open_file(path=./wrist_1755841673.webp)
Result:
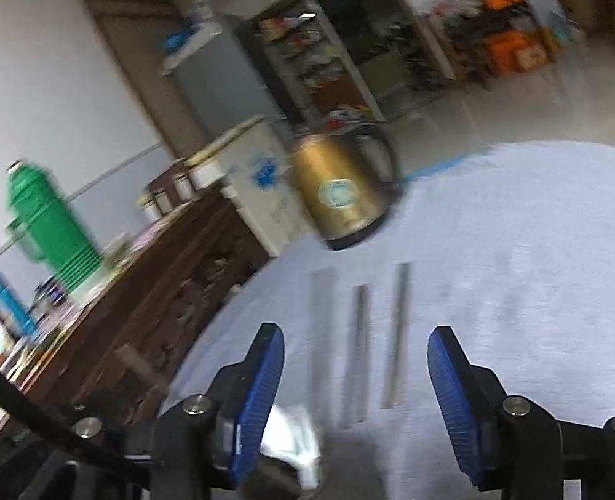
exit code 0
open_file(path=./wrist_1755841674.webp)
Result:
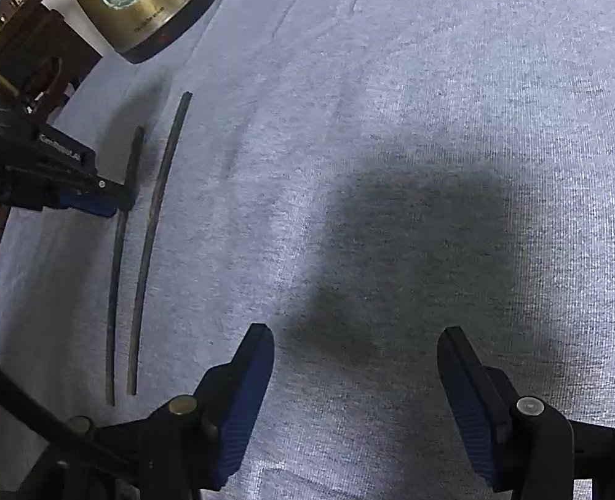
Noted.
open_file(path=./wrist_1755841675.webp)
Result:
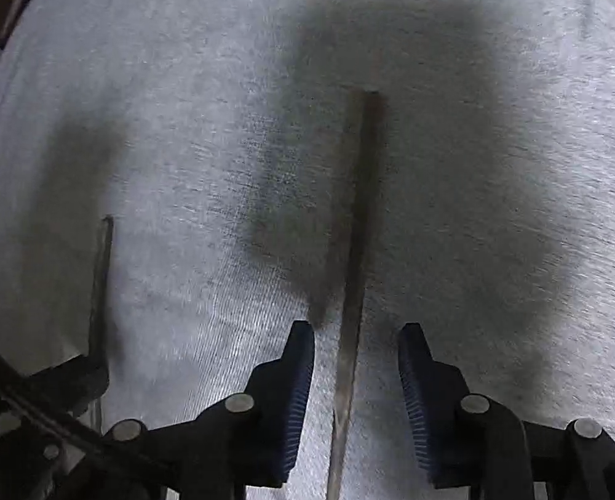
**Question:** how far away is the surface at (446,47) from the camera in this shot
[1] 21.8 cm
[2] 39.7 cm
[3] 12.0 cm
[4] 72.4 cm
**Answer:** [3] 12.0 cm

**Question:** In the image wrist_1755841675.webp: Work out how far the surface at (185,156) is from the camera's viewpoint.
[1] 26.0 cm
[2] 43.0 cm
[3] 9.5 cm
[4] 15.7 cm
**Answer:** [4] 15.7 cm

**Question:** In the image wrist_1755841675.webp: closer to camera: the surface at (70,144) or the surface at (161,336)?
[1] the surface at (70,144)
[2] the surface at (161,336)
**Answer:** [2] the surface at (161,336)

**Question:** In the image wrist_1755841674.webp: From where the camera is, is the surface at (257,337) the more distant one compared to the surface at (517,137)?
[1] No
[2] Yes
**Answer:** [1] No

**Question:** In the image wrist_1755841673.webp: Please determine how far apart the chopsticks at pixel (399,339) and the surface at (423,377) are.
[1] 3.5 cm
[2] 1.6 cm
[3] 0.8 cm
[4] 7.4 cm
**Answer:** [4] 7.4 cm

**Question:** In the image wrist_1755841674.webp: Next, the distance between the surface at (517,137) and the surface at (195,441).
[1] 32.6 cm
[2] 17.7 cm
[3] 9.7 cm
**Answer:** [2] 17.7 cm

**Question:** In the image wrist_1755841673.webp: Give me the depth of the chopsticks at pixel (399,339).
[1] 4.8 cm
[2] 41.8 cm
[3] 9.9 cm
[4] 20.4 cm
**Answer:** [2] 41.8 cm

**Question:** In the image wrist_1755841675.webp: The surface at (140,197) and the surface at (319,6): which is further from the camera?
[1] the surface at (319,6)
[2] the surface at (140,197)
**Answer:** [2] the surface at (140,197)

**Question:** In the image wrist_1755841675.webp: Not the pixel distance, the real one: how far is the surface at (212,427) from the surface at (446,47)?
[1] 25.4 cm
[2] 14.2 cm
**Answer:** [2] 14.2 cm

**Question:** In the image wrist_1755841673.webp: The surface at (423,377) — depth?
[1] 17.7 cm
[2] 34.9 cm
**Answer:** [2] 34.9 cm

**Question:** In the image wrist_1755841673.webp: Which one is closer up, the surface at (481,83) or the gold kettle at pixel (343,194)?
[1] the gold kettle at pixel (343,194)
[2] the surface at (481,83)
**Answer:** [1] the gold kettle at pixel (343,194)

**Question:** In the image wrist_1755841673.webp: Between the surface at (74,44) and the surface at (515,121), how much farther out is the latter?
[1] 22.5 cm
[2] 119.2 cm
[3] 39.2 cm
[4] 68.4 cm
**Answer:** [3] 39.2 cm

